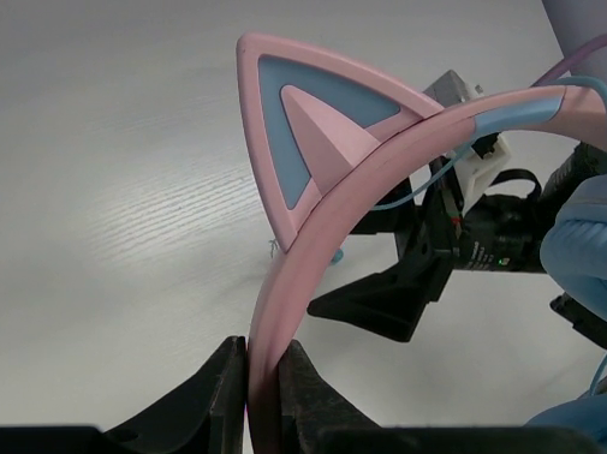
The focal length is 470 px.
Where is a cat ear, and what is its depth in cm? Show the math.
Location: (319, 111)
Endpoints: (238, 42), (353, 168)
Apparent span = √((353 - 238)² + (168 - 42)²) = 171 px
Actual span ≈ 4.1 cm
Distance from the camera = focal length × actual span / apparent span = 470 × 4.1 / 171 = 11.3 cm
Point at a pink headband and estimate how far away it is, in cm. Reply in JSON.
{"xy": [343, 161], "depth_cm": 11.8}
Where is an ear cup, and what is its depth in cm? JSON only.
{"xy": [581, 251], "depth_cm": 13.8}
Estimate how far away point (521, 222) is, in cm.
33.4
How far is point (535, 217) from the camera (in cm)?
32.4
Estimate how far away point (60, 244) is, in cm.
42.5
